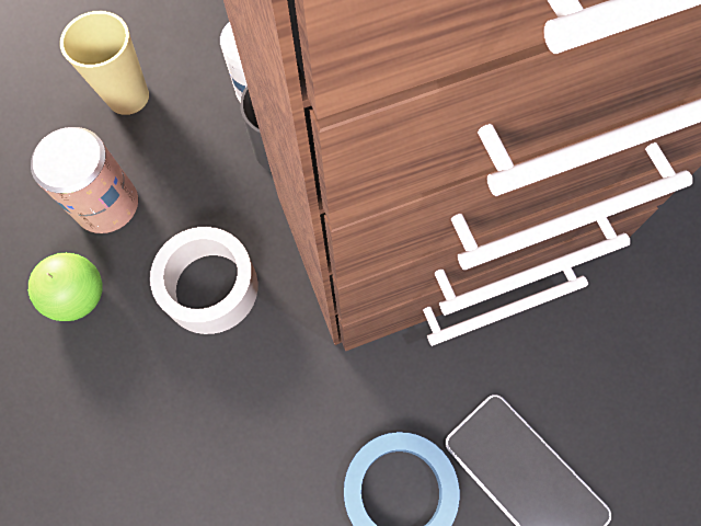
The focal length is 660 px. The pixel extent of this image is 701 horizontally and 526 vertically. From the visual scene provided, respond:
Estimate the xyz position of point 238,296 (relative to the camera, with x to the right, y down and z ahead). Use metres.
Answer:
(-0.113, 0.034, 0.660)

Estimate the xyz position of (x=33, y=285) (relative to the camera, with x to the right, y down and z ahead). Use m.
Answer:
(-0.316, 0.022, 0.656)

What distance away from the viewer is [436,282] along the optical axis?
1.858 feet

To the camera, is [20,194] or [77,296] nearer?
[77,296]

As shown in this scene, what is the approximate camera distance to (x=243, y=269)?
0.670m

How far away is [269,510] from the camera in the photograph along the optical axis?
63.6 centimetres

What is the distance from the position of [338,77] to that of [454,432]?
18.83 inches

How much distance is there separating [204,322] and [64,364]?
0.540 feet

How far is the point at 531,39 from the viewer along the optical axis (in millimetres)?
274

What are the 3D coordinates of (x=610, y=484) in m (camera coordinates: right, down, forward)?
(0.252, 0.215, 0.638)

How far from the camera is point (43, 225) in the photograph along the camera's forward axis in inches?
29.28

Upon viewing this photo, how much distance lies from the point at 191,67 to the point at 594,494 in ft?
2.160

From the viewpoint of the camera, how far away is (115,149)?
0.776 m

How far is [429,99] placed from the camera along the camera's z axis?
287 mm

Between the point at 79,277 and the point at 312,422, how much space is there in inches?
10.86

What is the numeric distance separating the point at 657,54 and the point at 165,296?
49.5 centimetres

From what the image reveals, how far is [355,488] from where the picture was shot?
618 mm

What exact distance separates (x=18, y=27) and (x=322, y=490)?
685mm

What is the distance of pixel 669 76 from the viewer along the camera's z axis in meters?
0.358
